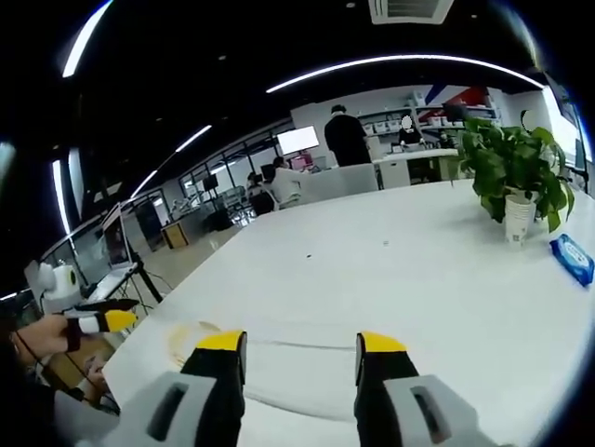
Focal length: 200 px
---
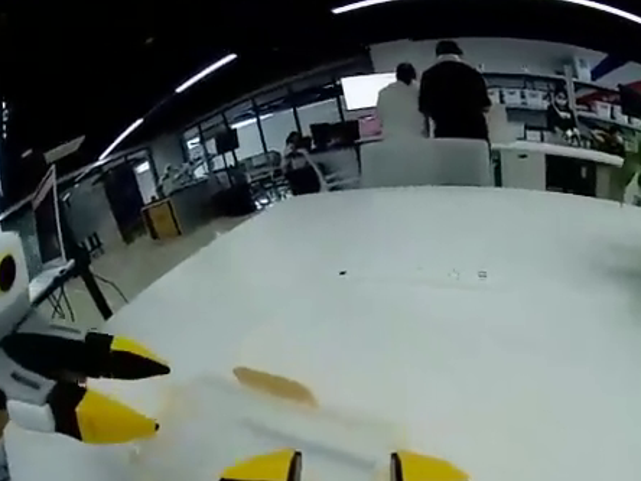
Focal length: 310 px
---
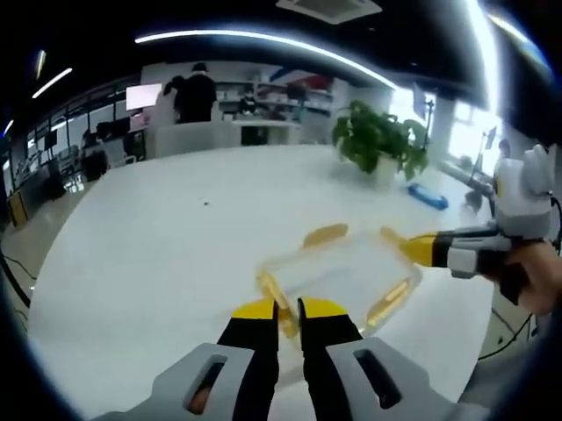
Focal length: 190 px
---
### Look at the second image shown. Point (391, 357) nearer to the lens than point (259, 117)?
Yes

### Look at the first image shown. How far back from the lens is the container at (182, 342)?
0.326 meters

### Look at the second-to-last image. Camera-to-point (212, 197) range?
4.824 meters

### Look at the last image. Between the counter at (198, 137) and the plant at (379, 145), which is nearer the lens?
The plant

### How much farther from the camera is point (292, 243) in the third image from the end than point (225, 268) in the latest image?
0.395 meters

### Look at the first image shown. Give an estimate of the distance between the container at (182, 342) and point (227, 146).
5.166 meters

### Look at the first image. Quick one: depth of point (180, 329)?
0.370 meters

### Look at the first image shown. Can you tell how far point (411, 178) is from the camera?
2.386 meters

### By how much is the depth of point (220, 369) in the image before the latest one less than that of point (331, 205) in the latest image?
0.146 meters

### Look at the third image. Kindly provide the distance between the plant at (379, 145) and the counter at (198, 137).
0.825 meters

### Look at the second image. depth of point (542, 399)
0.179 meters

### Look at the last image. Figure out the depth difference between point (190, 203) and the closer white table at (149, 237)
0.121 meters

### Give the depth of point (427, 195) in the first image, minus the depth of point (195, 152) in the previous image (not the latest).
-4.591 meters

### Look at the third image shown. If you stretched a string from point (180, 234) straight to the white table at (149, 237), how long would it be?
0.070 meters

